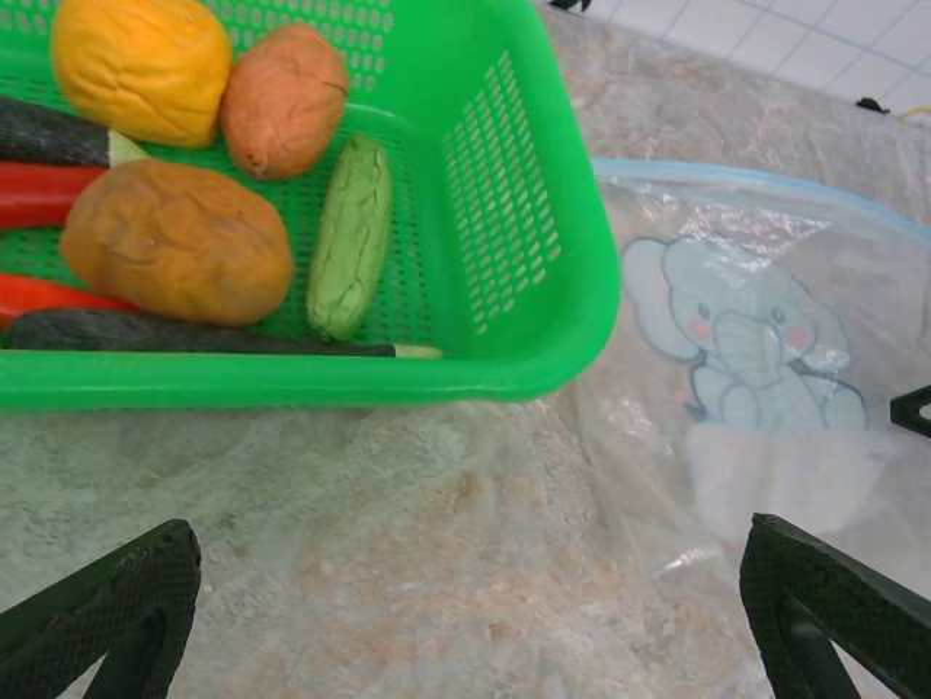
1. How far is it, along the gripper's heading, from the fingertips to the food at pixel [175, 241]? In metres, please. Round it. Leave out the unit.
0.13
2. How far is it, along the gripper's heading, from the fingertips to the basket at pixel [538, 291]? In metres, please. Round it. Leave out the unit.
0.16
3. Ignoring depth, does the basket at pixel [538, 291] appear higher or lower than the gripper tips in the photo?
higher
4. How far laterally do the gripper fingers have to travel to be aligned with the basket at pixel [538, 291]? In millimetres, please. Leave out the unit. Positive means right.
+30
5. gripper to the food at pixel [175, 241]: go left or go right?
left
